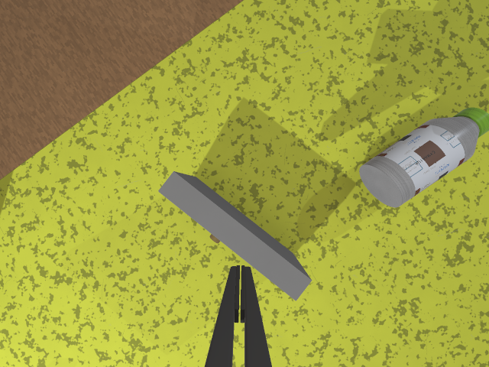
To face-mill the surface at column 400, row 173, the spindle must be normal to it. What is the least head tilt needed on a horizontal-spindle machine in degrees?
78°
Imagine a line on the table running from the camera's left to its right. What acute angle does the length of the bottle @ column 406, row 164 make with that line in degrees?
34°
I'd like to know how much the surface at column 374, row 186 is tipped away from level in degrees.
90°
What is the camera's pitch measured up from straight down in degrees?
2°
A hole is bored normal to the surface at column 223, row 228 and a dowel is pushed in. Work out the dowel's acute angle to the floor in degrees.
90°
